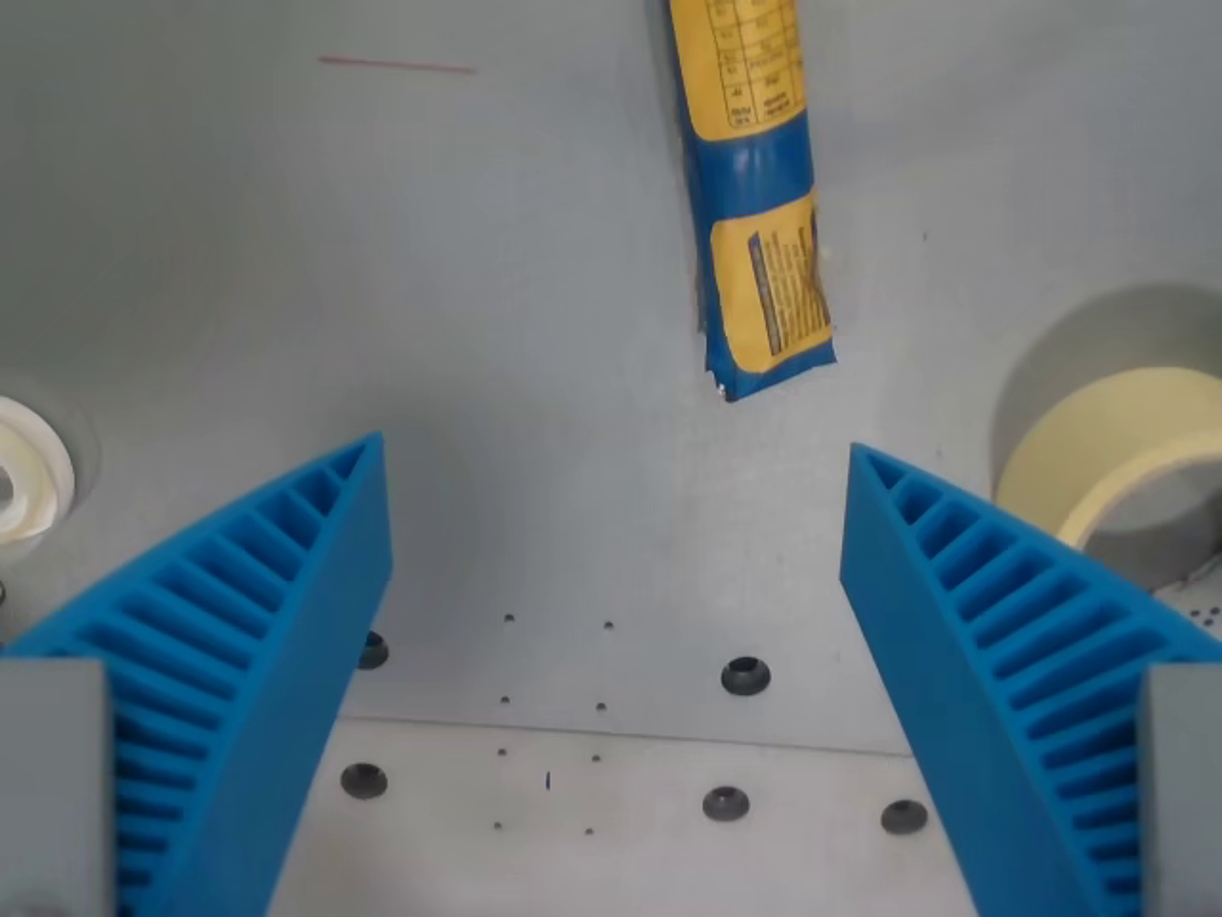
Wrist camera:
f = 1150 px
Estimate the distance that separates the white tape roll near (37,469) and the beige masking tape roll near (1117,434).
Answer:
33.8 cm
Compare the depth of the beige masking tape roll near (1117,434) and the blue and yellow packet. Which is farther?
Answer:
the beige masking tape roll
